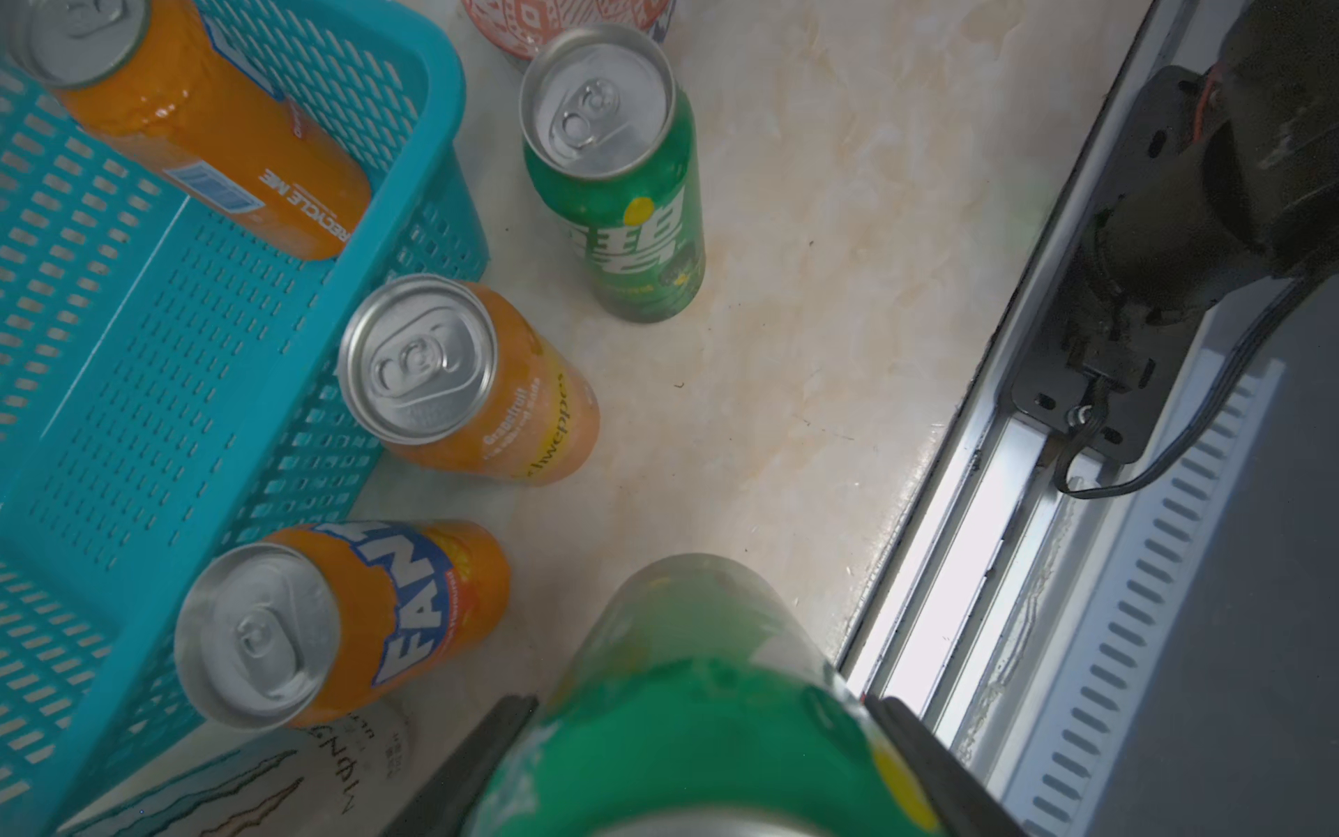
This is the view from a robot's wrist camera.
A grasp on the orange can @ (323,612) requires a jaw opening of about 0.060 metres.
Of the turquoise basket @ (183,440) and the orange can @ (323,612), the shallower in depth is the orange can.
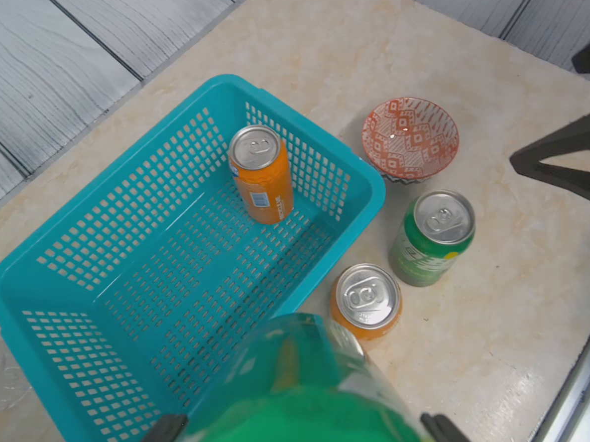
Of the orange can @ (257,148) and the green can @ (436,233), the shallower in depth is the green can.
